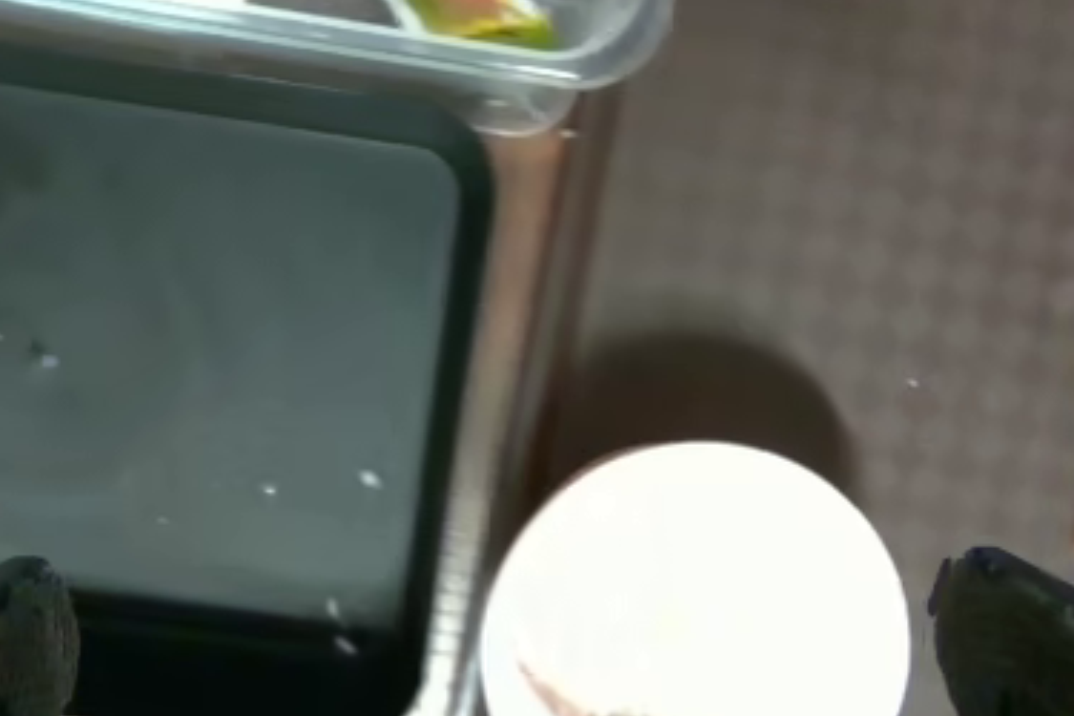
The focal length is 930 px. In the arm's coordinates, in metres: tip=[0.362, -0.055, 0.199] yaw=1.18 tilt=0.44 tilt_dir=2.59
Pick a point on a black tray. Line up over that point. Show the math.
Black tray: at (21, 302)
Where the gripper would land: (444, 362)
Offset right in the image: about -0.134 m
Offset up in the image: about 0.020 m
Image right, in the arm's axes = (cos(yaw), sin(yaw)) = (cos(1.18), sin(1.18)) = (0.381, 0.925)
Image up, in the arm's axes = (-sin(yaw), cos(yaw)) = (-0.925, 0.381)
Move = offset right * image right + offset up * image up = -0.134 * (0.381, 0.925) + 0.020 * (-0.925, 0.381) = (-0.070, -0.116) m
New position = tip + move = (0.362, -0.055) + (-0.070, -0.116) = (0.292, -0.171) m
Distance to move = sqrt((-0.070)^2 + (-0.116)^2) = 0.135 m
Lined up already (within 0.02 m)? 0.135 >= 0.02, so no
